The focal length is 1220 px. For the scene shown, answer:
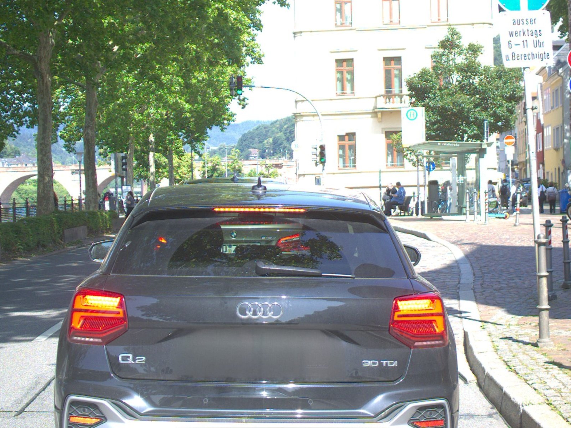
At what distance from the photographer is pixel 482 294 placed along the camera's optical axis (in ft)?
50.0

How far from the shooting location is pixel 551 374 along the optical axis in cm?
844

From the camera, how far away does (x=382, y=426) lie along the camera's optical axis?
5060 mm

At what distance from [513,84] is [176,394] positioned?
39711mm

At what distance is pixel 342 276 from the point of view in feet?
17.8

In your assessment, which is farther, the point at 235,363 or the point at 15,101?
the point at 15,101

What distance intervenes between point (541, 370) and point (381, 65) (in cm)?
6077

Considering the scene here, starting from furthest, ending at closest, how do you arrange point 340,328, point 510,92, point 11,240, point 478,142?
point 510,92, point 478,142, point 11,240, point 340,328

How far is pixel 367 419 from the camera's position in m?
4.87

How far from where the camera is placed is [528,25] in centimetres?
1098

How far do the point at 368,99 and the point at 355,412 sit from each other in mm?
64290

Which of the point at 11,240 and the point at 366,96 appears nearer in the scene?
the point at 11,240

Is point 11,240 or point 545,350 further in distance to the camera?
point 11,240

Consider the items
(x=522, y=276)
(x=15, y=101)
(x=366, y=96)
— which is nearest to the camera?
(x=522, y=276)

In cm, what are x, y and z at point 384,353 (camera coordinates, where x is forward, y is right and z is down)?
(512, 41, 58)

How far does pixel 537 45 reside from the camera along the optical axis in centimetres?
1106

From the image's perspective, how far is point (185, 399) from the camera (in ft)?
16.1

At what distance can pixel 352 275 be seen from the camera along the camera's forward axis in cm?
539

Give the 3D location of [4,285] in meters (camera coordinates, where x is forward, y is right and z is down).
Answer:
(20.12, -4.64, 1.18)

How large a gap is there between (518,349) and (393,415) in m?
5.00

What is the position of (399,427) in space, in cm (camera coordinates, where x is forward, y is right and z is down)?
(493, 46, 85)

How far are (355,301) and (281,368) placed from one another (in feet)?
1.36

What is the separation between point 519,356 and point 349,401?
4.72m
